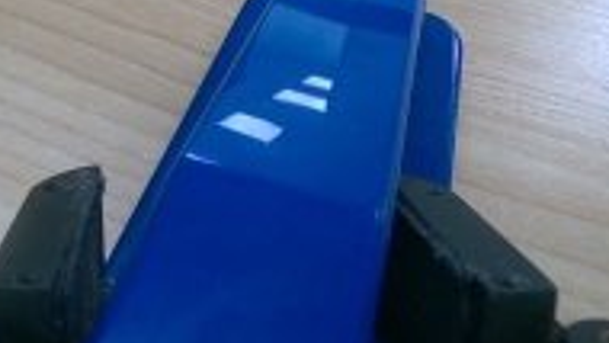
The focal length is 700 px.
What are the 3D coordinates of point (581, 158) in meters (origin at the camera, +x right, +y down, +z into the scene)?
(0.055, -0.002, 0.155)

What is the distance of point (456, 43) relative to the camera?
15.5 centimetres

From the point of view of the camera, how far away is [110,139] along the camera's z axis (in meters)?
0.143

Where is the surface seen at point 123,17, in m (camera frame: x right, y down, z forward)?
(-0.044, -0.037, 0.164)

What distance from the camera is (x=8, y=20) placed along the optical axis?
160mm

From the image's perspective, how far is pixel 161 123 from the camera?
5.80 inches

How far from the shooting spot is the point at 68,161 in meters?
0.139

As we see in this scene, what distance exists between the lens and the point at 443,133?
0.131m

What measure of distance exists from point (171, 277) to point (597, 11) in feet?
0.505

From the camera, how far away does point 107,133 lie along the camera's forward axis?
0.144m

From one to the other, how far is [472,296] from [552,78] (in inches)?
4.22

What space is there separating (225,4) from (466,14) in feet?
0.188

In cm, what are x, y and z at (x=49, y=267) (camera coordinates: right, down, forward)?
(-2.6, 1.0, 6.7)

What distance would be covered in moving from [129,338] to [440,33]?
0.113 metres

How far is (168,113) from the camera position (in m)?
0.149

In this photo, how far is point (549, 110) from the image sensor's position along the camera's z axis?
162mm

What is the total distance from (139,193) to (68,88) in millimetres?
33
